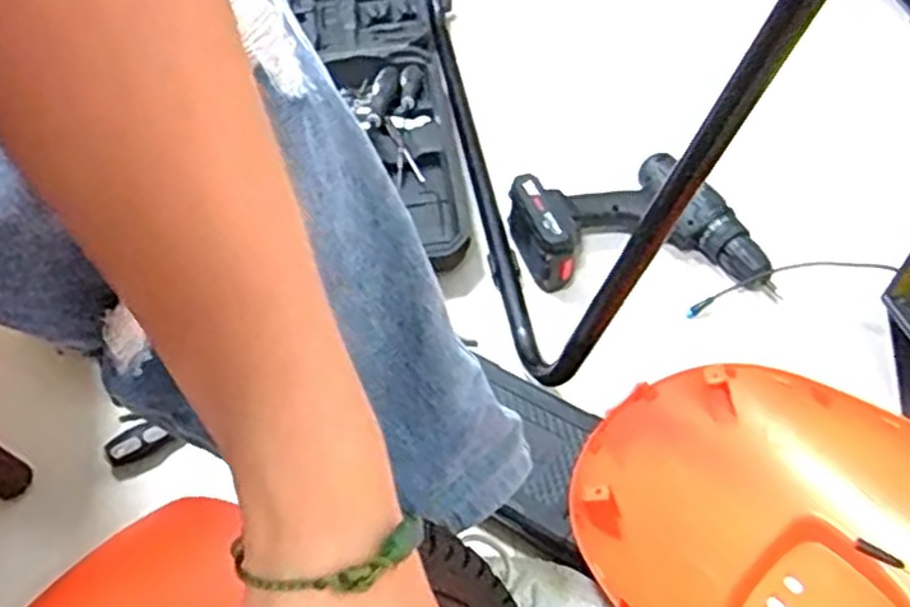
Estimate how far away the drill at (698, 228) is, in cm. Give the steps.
Edges: (509, 230), (736, 215)
Physical span ~ 23.0 cm
Apparent span = sqrt((736 - 509)**2 + (230 - 215)**2) = 227 px
Focal length ~ 830 px
Distance = focal length * physical span / apparent span = 830 * 23.0 / 227 = 84.1 cm
